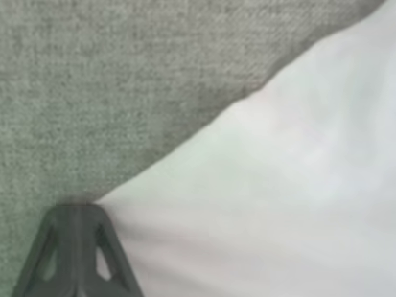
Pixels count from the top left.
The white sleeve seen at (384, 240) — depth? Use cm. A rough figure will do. 10 cm
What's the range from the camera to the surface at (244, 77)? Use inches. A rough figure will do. 4 in
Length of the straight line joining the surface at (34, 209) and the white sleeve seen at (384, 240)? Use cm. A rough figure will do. 7 cm
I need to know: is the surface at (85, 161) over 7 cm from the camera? yes
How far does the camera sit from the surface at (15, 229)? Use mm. 84 mm
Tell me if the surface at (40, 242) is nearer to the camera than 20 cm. yes
